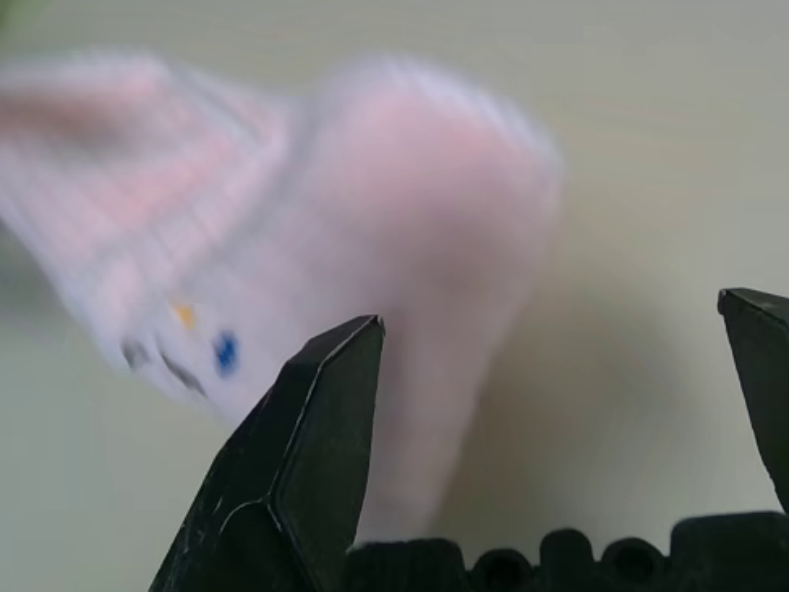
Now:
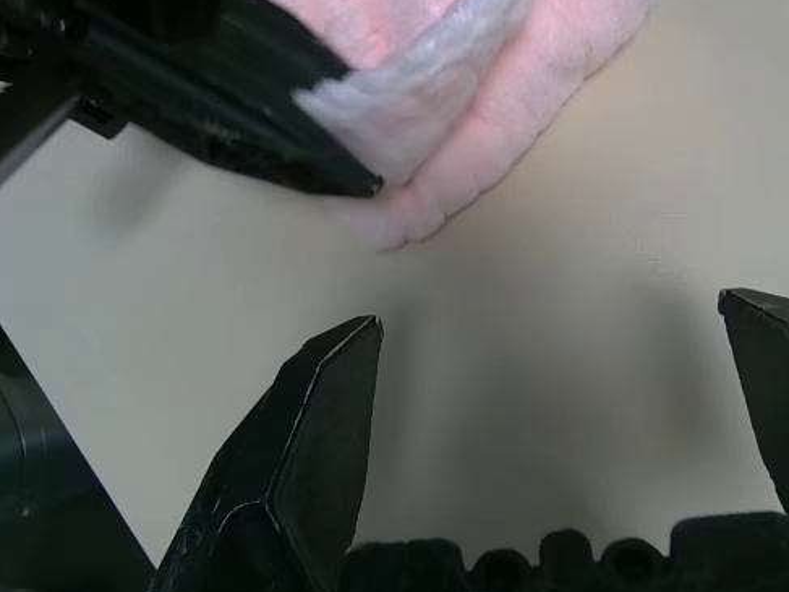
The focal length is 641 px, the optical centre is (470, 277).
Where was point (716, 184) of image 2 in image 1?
[587, 372]
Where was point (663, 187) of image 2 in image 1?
[538, 383]
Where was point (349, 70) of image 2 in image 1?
moved
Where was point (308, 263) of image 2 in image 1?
hidden
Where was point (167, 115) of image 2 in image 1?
moved
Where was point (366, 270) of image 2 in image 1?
hidden
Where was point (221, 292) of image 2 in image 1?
[141, 554]
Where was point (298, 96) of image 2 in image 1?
moved
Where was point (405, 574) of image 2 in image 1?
on the gripper
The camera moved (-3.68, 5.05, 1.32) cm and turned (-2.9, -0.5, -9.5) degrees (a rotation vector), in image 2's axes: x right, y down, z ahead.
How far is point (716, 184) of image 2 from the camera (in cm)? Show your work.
Match in image 1: (587, 372)
Lens distortion: small
With the camera's turn undone = (587, 372) rotated by (2.9, 0.5, 9.5) degrees = (577, 358)
Shift in y = 358 − 184 = 174 px
Pixels from centre = 358 − 277 = 81 px
Depth = (focal length × move down − pixels from centre × move ahead) ÷ shift = (641 × 5.05 − 81 × 1.32) ÷ 174 = (3237.05 − 106.92) ÷ 174 = 3130.13 ÷ 174 = 18.0 cm
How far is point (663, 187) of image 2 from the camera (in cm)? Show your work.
Match in image 1: (538, 383)
Lens distortion: small
With the camera's turn undone = (538, 383) rotated by (2.9, 0.5, 9.5) degrees = (527, 360)
Shift in y = 360 − 187 = 173 px
Pixels from centre = 360 − 277 = 83 px
Depth = (focal length × move down − pixels from centre × move ahead) ÷ shift = (641 × 5.05 − 83 × 1.32) ÷ 173 = (3237.05 − 109.56) ÷ 173 = 3127.49 ÷ 173 = 18.1 cm
